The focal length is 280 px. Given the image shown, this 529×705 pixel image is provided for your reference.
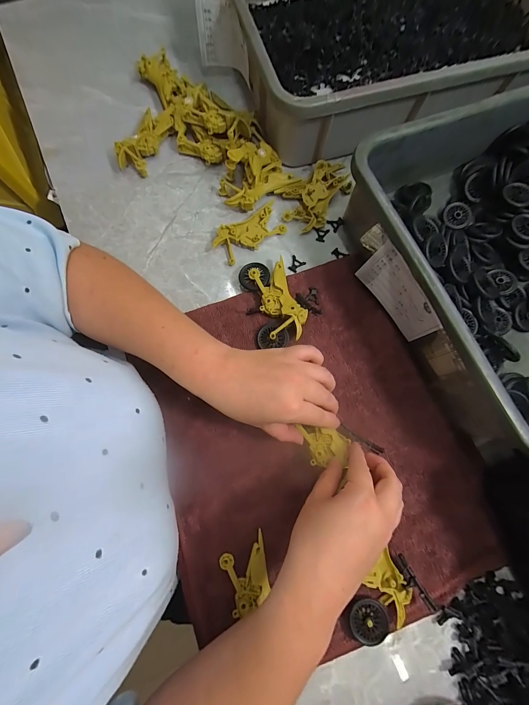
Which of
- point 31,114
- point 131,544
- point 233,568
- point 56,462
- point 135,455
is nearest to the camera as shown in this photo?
point 56,462

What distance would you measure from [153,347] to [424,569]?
350mm

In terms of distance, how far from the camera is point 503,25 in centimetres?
47.2

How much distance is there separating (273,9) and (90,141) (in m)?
0.377

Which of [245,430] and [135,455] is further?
[245,430]

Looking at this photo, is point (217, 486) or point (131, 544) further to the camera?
point (217, 486)

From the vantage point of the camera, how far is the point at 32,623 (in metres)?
0.151

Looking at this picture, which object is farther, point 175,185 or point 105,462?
point 175,185

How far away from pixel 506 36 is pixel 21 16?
2.755 ft

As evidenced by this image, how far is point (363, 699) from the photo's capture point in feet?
0.894

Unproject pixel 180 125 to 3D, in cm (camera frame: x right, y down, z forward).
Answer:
(-12.1, -32.6, 40.8)

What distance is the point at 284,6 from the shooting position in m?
0.472

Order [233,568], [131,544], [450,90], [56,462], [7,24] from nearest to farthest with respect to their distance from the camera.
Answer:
[56,462] → [131,544] → [233,568] → [450,90] → [7,24]

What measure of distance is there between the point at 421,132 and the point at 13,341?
1.432 ft

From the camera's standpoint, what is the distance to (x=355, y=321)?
35.4 cm

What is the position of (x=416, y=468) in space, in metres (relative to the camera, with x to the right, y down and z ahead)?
(0.169, 0.129, 0.315)

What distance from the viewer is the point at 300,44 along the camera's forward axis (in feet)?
1.443

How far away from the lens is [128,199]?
39.5cm

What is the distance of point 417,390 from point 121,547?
1.078 ft

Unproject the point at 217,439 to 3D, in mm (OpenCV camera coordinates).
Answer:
(-53, 97, 317)

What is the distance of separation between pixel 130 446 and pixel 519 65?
60.8 cm

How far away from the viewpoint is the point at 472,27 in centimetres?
46.0

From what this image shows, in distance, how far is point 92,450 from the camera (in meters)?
0.202
